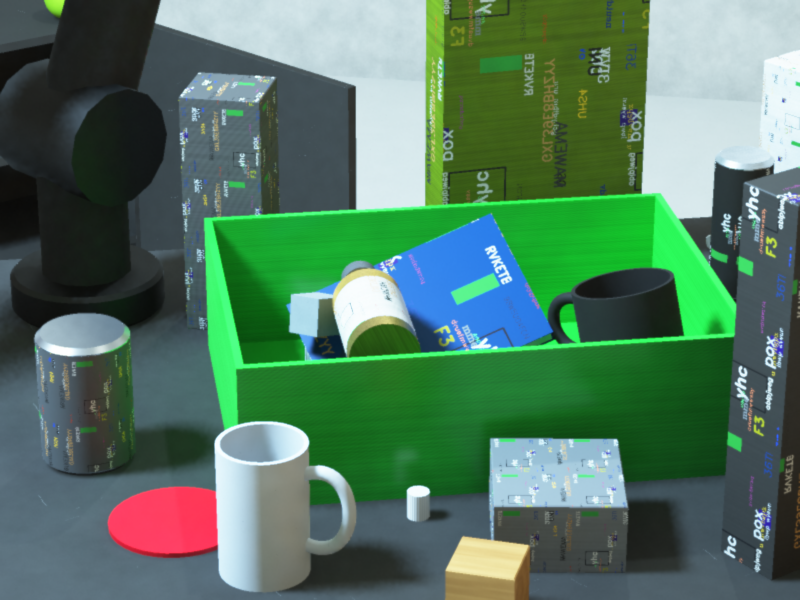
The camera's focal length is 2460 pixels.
The depth of the can seen at (85,393) is six feet.
From the viewpoint of this photo, the box seen at (224,164) is seven feet away.
